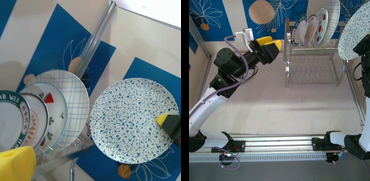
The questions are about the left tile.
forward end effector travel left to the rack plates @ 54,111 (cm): 29.4
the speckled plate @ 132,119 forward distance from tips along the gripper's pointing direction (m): 0.301
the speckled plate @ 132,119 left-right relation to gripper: right
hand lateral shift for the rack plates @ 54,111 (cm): left by 15.5
